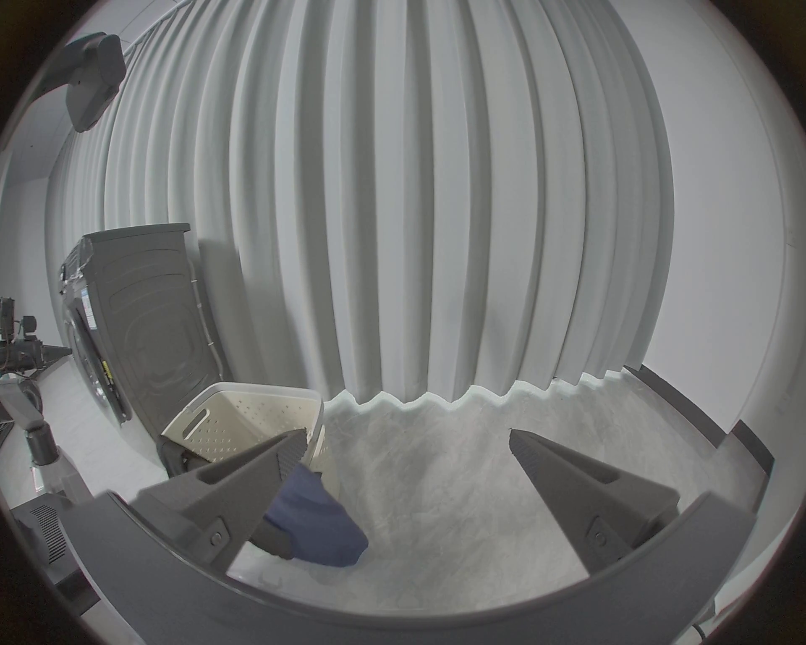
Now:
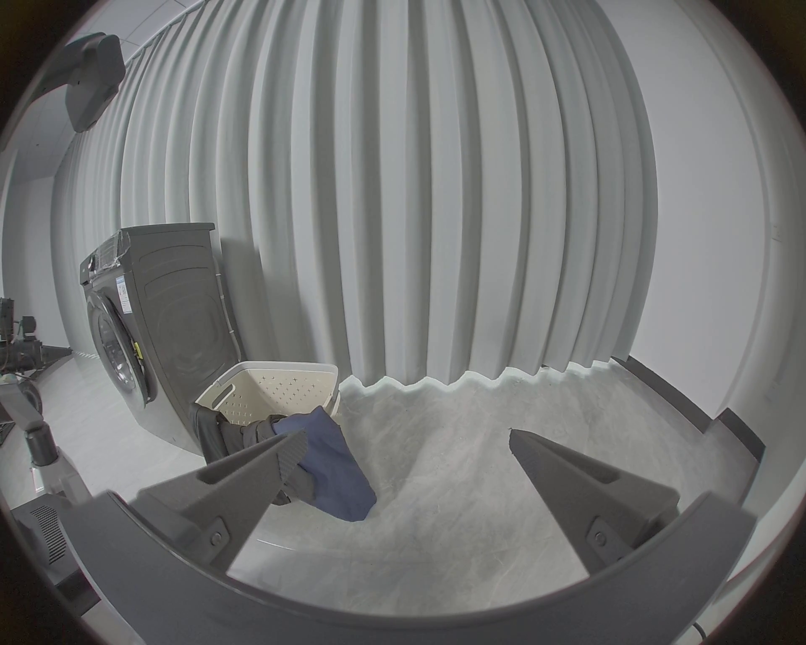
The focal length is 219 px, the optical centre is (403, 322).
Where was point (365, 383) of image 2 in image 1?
[359, 400]
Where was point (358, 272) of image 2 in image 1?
[349, 277]
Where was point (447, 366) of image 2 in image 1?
[451, 381]
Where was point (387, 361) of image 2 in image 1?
[384, 375]
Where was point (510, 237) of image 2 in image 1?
[524, 236]
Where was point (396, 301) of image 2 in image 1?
[392, 310]
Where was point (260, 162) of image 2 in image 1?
[241, 154]
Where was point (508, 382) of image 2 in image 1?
[517, 398]
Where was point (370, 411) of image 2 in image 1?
[365, 432]
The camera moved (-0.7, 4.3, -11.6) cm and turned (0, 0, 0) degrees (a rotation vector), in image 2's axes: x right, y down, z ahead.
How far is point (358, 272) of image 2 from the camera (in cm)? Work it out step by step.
In image 1: (349, 277)
Lens distortion: small
Without the rotation = (349, 277) rotated by (0, 0, 0) degrees = (349, 277)
Disparity in x = 349 - 358 = -9 px, too small to triangulate
Estimated depth ~ 83.9 cm
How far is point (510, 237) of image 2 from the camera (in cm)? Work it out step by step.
In image 1: (524, 236)
Lens distortion: too large to triangulate
Estimated depth ~ 80.8 cm
